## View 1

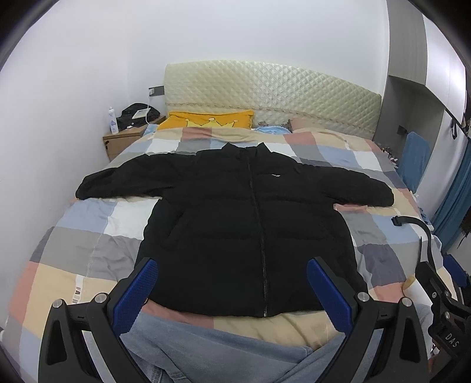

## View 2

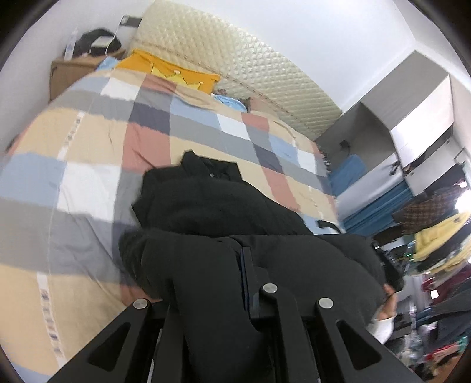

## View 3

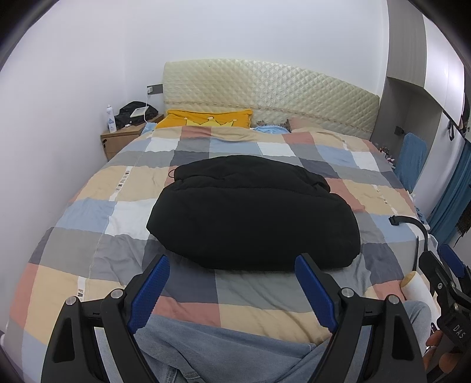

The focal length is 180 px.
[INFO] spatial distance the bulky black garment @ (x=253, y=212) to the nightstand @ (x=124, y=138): 126.5 centimeters
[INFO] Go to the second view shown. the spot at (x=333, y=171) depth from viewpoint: 137.8 centimeters
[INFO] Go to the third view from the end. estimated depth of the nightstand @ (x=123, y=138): 113.0 centimeters
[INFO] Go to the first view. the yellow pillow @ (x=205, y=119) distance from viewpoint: 112.0 centimeters
